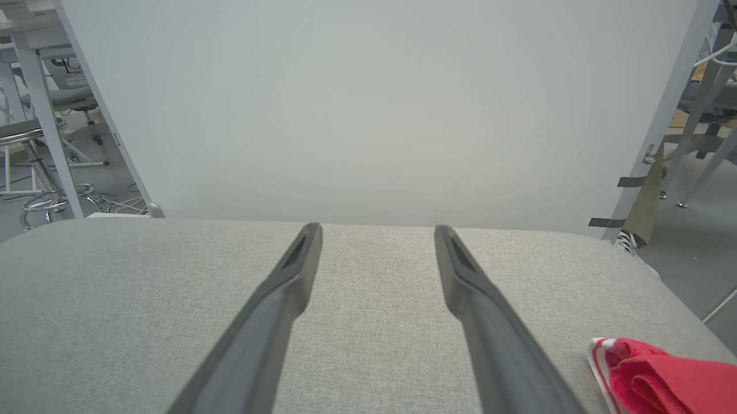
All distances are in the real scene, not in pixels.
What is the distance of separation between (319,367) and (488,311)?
0.733 feet

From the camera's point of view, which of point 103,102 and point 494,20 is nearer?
point 494,20

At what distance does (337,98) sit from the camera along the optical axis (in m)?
0.56

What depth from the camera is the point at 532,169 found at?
550mm

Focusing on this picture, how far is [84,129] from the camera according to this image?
7.808 ft

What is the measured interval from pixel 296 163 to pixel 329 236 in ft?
0.95

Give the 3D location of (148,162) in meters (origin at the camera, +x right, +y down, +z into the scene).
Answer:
(-0.604, -0.123, 0.768)

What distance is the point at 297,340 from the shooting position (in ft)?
0.89

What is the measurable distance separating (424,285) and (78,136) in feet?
11.13

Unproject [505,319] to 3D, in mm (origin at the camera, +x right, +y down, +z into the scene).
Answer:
(34, 28, 68)

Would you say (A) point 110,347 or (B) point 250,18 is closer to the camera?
(A) point 110,347

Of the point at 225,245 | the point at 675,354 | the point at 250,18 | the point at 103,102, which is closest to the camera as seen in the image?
the point at 675,354

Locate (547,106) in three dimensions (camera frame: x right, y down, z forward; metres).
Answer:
(0.318, -0.177, 0.487)

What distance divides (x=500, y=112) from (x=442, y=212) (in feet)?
0.78

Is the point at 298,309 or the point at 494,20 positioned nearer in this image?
the point at 298,309

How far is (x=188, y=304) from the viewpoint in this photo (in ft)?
1.03

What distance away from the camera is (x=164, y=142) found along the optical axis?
718mm

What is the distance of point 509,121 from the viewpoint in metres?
0.51

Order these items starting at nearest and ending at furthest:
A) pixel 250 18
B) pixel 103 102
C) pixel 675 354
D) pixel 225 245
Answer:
1. pixel 675 354
2. pixel 225 245
3. pixel 250 18
4. pixel 103 102

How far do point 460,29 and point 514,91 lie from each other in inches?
5.56

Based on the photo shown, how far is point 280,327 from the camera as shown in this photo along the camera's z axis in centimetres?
7.3

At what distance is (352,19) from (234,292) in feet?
1.55

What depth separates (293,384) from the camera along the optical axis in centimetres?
23.6
